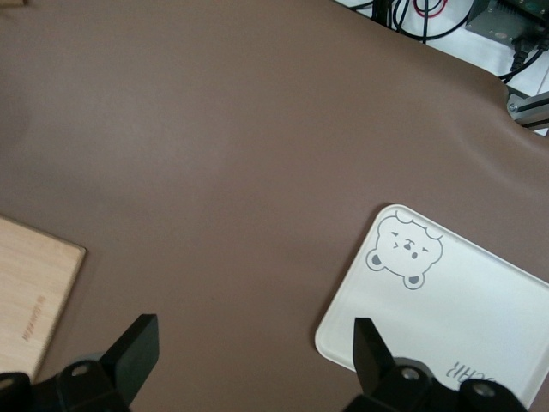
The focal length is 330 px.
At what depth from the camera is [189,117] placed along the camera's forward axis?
1.625 feet

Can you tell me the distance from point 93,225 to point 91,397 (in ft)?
1.505

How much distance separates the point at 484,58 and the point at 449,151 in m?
0.166

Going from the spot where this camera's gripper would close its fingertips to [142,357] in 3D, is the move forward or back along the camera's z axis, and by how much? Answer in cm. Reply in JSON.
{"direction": "back", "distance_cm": 2.9}

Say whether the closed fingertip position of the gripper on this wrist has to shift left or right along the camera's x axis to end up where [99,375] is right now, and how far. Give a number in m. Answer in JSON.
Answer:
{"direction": "left", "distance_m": 0.047}

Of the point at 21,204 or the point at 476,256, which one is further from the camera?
the point at 476,256

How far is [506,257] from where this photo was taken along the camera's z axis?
54.2cm

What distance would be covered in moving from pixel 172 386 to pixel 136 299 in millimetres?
147

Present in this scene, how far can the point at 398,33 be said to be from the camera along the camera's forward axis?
513 millimetres

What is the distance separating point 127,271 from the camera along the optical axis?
1.634ft

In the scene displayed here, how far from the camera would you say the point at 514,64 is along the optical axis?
0.536 meters

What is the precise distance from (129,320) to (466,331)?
53.5cm

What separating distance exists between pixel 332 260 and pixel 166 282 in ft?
0.842

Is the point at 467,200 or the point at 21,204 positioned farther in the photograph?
the point at 467,200

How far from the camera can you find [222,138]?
0.501 metres

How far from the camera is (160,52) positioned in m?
0.488

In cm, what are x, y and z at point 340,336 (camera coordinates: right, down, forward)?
(9.9, 19.8, 52.1)

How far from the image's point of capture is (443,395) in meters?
0.101

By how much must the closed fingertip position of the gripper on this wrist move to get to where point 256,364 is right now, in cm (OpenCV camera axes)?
(-2.3, 18.0, 35.4)

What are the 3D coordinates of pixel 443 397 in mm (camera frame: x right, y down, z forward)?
(51, 57, 100)

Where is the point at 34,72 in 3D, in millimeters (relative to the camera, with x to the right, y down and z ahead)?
(-351, -198, 477)

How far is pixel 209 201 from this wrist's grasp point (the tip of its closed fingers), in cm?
35.9

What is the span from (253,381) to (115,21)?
0.582 metres

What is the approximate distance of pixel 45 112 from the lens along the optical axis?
1.574ft

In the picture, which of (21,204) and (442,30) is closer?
(21,204)
